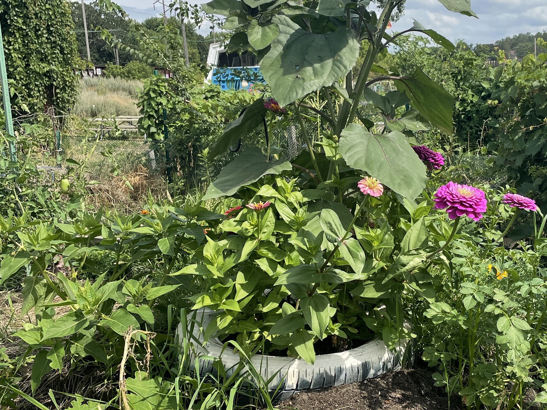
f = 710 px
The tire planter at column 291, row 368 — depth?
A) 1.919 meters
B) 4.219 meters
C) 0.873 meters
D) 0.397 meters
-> A
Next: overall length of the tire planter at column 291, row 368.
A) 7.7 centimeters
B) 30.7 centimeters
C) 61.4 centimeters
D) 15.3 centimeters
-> C
